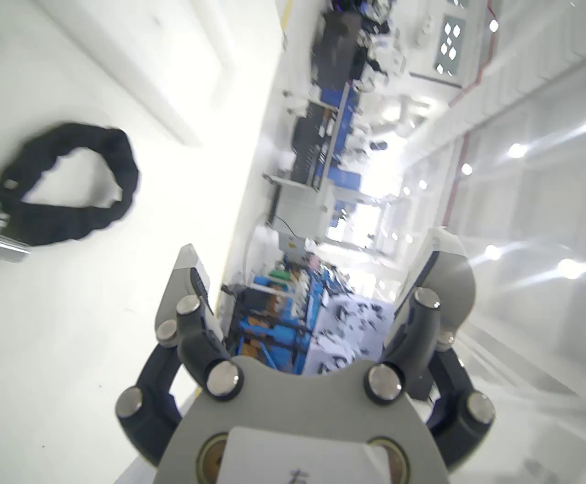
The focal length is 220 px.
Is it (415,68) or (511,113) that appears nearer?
(511,113)

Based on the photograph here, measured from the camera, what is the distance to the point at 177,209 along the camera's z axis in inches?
13.87

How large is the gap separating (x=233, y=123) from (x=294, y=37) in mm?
2968

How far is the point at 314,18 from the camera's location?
9.705ft

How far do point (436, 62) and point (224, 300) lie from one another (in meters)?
6.177

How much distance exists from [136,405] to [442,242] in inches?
4.80

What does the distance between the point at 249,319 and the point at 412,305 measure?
3.223 metres

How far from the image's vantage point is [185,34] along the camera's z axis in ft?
0.799

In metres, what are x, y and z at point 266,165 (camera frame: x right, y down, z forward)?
(-0.383, -0.948, 2.949)

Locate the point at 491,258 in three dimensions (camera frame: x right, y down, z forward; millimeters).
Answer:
(2662, 301, 2864)

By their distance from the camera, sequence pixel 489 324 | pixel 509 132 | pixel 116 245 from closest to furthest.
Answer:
pixel 116 245
pixel 489 324
pixel 509 132

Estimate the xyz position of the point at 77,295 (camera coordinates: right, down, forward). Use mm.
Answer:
(-242, 66, 224)

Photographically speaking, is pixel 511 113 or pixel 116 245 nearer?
pixel 116 245

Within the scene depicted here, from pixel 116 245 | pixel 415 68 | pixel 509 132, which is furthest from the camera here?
pixel 415 68

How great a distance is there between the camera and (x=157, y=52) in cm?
21.9

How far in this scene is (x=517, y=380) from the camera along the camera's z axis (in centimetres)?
211.6

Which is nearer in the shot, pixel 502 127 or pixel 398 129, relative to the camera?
pixel 502 127

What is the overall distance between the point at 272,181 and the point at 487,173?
3341mm

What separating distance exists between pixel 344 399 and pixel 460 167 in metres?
4.982

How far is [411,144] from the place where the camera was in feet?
16.832

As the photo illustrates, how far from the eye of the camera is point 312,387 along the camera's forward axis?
0.059 meters

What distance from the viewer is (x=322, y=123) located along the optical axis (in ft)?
9.770

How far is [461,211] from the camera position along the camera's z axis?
3.597 m
